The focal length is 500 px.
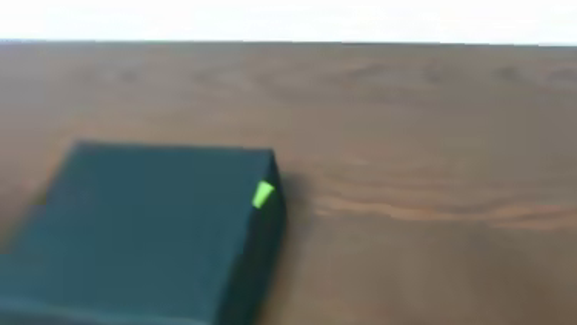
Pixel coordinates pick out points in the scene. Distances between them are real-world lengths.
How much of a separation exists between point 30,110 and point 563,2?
0.743 m

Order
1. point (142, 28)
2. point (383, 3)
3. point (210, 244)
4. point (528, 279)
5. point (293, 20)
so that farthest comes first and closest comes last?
point (142, 28)
point (293, 20)
point (383, 3)
point (528, 279)
point (210, 244)

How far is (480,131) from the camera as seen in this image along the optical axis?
563 millimetres

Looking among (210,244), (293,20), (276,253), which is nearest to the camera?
(210,244)

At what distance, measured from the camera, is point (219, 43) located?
2.630 feet

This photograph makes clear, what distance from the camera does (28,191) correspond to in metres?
0.598

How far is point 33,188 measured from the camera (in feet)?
1.973

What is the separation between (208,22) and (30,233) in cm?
47.9

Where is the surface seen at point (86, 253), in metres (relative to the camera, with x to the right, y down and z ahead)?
(-0.155, 0.071, 0.401)

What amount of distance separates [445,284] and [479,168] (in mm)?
154

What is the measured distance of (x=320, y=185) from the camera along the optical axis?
1.762ft

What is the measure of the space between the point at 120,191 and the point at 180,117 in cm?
23.7

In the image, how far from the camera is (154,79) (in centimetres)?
74.7

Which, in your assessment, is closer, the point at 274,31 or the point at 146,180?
the point at 146,180

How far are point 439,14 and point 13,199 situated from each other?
0.590 meters

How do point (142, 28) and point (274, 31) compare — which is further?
point (142, 28)

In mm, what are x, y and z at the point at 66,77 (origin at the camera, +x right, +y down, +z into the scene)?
(-328, -125, 785)

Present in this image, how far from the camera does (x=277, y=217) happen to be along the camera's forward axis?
1.546 feet

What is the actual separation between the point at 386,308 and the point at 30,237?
0.300 m

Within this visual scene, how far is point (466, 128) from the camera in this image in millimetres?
571

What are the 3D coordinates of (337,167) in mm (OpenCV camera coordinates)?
(56, 5, 554)

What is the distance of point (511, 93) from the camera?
608mm

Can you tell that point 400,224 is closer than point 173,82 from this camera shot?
Yes
